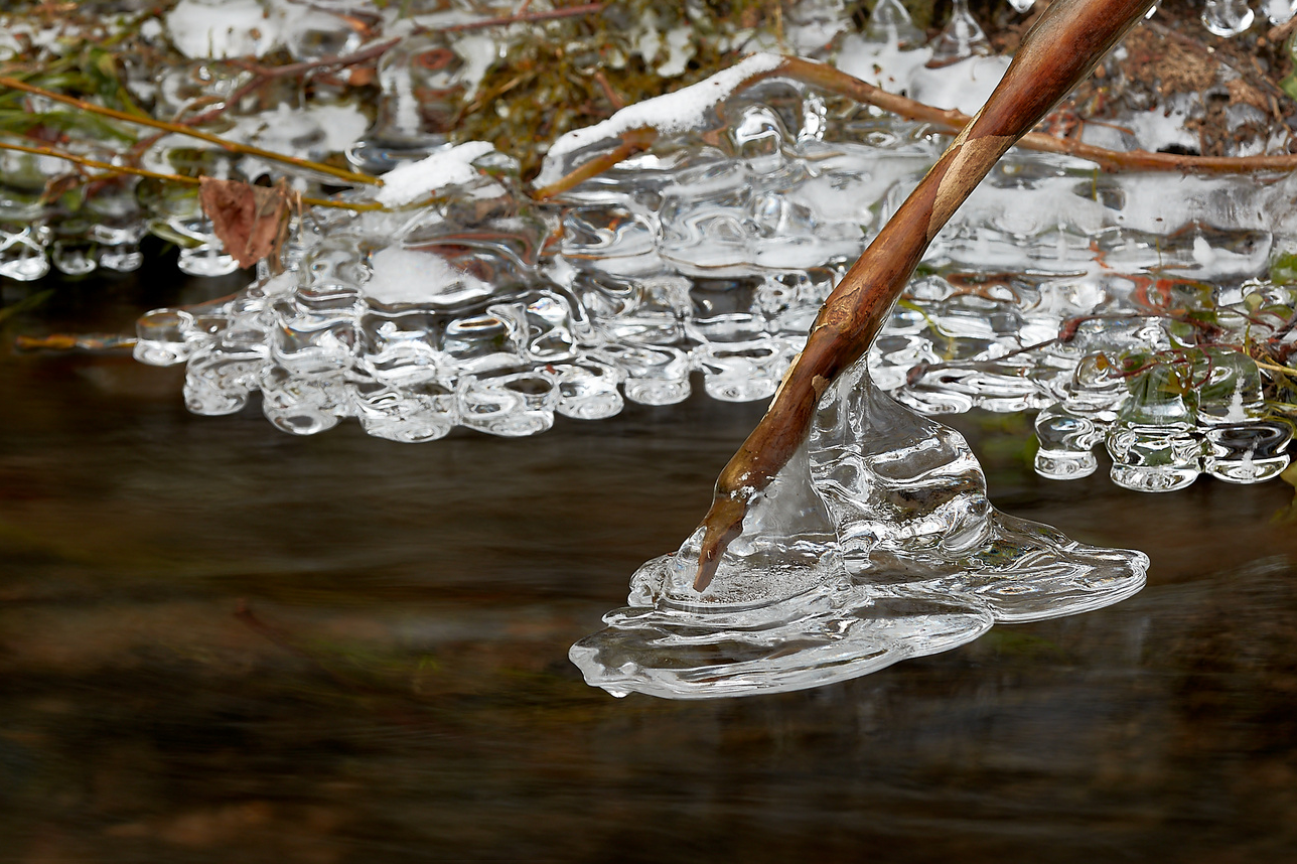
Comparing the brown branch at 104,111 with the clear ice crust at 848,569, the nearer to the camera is the clear ice crust.
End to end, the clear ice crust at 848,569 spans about 15 centimetres.
